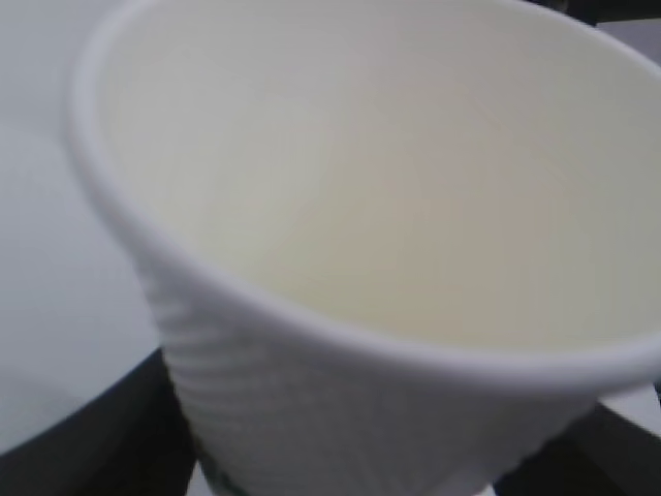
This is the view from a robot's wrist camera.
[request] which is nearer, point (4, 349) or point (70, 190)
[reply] point (4, 349)
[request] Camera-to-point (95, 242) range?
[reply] 0.248 meters
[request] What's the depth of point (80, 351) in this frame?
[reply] 0.200 meters
